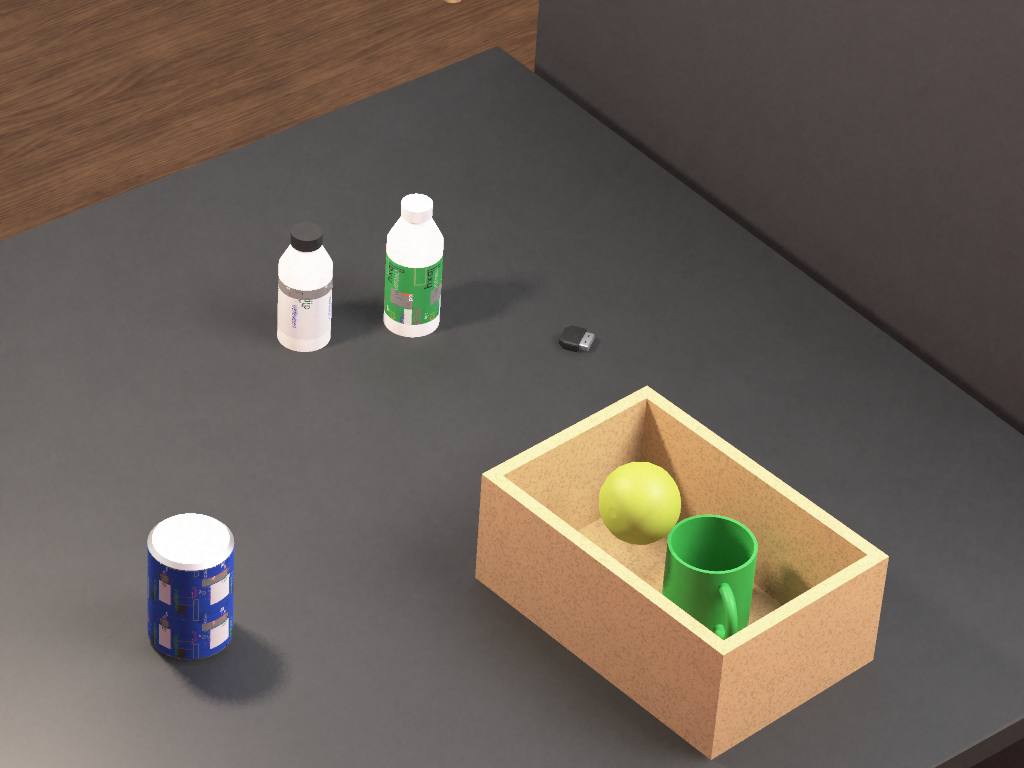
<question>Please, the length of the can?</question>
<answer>0.4 feet.</answer>
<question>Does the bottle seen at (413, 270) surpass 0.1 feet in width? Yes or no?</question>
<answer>Yes.</answer>
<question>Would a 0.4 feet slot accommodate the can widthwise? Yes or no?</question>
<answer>Yes.</answer>
